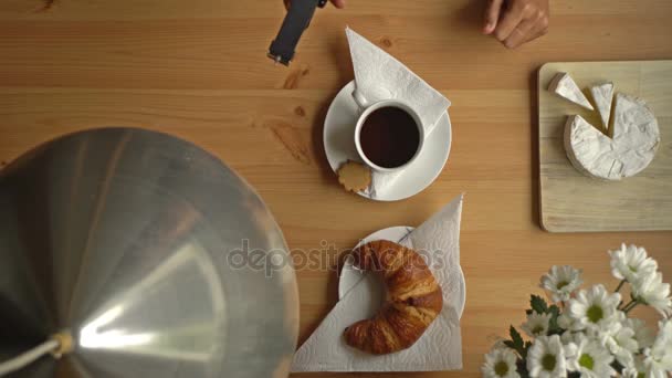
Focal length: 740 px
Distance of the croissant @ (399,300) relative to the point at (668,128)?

~38.7 centimeters

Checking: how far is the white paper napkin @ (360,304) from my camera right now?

~88.8 centimeters

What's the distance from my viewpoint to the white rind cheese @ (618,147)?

~88.4 centimeters

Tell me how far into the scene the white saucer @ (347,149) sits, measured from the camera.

~89.3 centimeters

